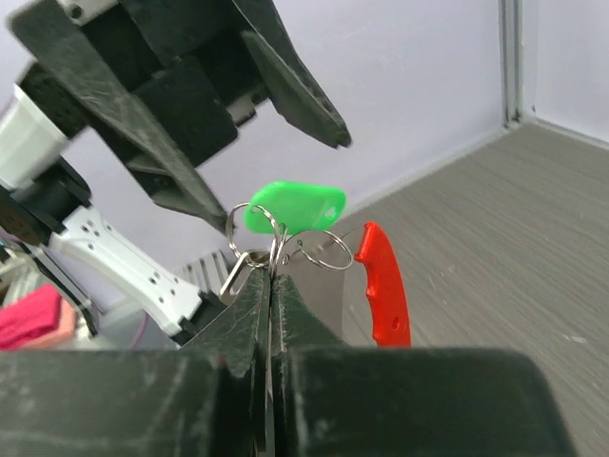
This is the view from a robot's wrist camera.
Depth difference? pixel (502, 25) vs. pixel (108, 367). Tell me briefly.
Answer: Looks like 81.0 cm.
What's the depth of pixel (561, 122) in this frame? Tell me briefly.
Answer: 86.2 cm.
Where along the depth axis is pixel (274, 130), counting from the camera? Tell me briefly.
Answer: 79.4 cm from the camera.
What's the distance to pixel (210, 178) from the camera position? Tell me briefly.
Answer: 79.7 cm.
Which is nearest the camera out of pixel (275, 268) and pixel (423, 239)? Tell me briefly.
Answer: Pretty sure it's pixel (275, 268).
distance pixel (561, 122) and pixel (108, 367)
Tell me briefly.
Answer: Best guess: 101.3 cm.
